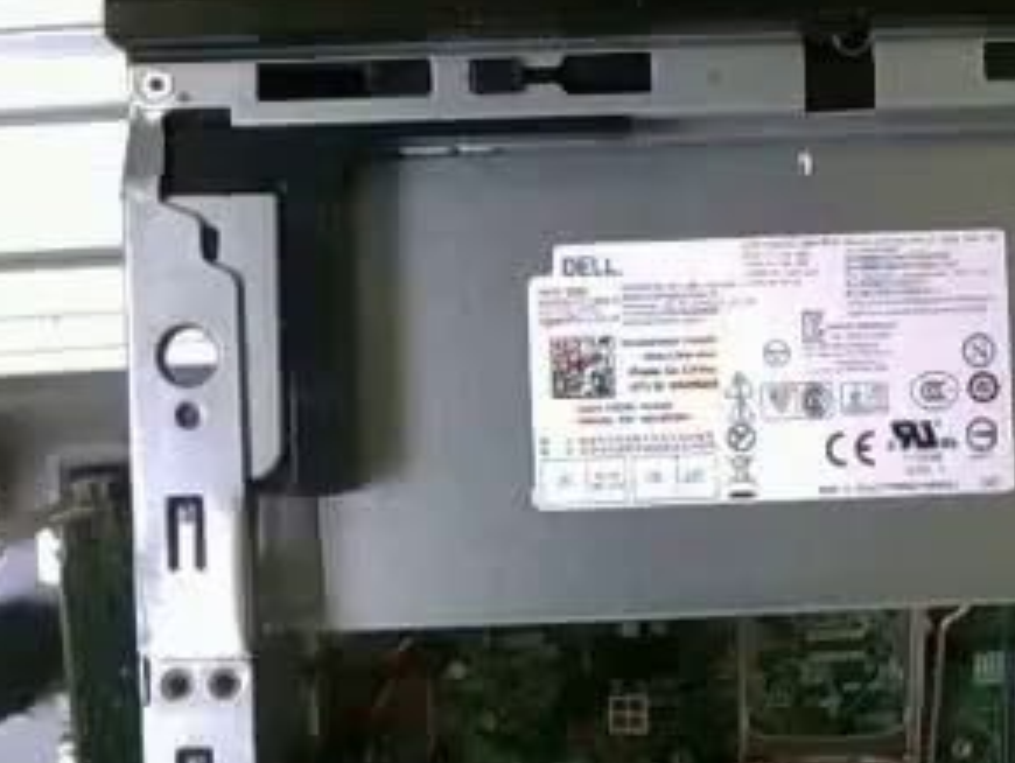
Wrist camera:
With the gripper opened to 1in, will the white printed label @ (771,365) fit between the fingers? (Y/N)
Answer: N.
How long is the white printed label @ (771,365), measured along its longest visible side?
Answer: 3.0in.
